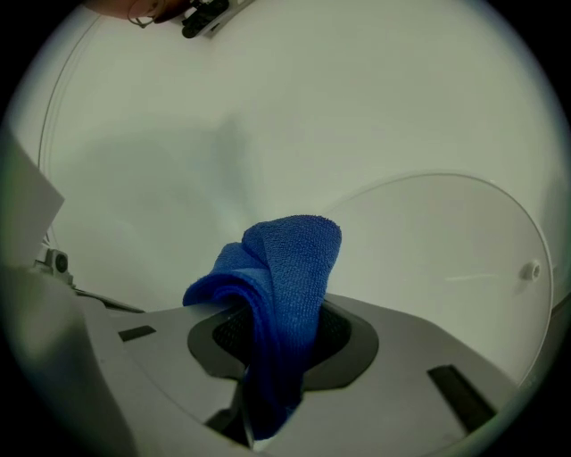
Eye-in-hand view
Input: Give the pixel coordinates of the cloth.
Output: (285, 268)
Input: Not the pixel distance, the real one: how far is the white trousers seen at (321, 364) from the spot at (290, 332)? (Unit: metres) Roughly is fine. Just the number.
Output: Not in frame.
